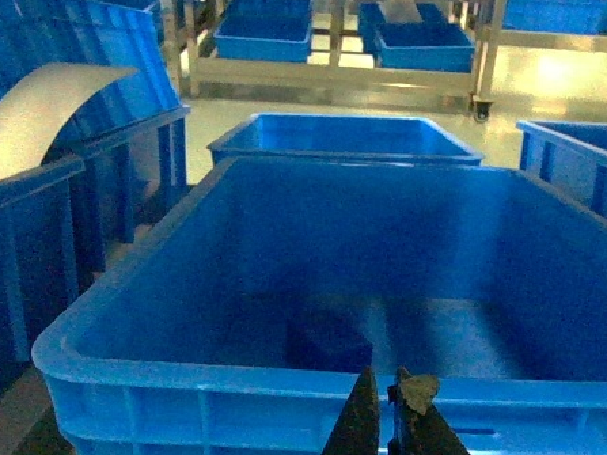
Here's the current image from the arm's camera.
Operator: Please estimate how far the surface at (88, 125) lies from the surface at (230, 185).
Robot: 20.9 cm
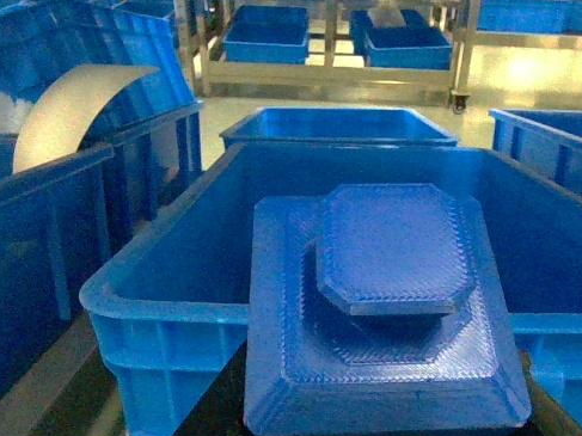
Operator: Please estimate how far the surface at (478, 366) lies from the surface at (43, 112).
Robot: 60.5 cm
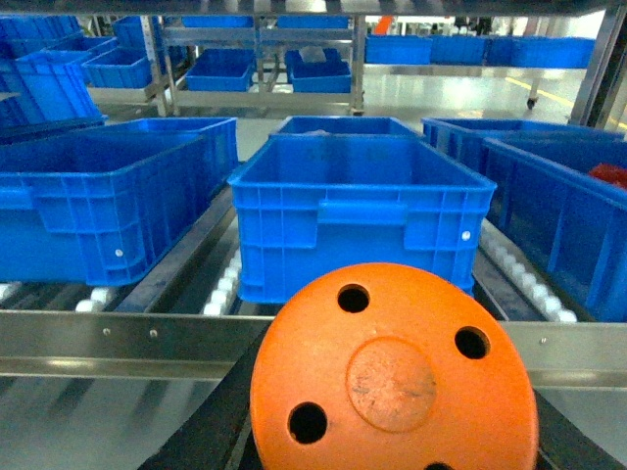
Operator: Please estimate how far the surface at (75, 250) lies from the surface at (193, 222).
Robot: 28.5 cm
